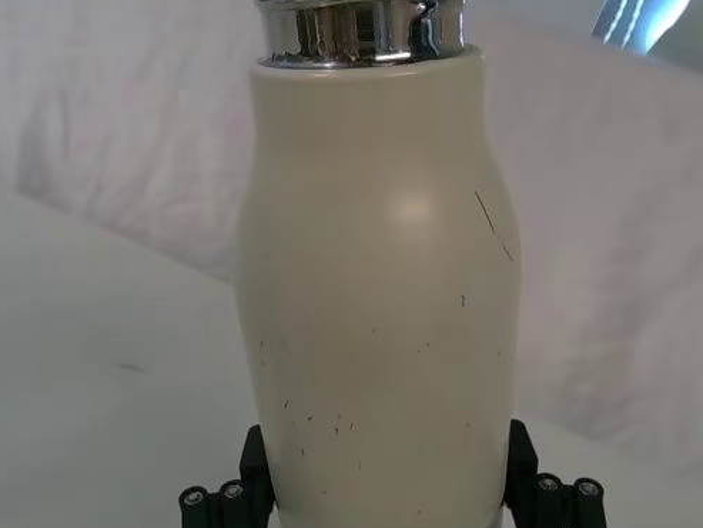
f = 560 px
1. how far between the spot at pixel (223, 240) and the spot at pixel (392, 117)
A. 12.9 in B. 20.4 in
B
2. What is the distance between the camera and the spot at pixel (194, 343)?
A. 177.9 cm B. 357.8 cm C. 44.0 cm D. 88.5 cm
C
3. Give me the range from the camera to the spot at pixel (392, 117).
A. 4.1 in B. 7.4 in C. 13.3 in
A
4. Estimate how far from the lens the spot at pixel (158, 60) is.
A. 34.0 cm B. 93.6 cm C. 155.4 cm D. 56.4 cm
D
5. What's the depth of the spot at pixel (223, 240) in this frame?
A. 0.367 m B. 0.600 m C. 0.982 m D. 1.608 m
B
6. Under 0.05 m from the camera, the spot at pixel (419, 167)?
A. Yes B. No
B
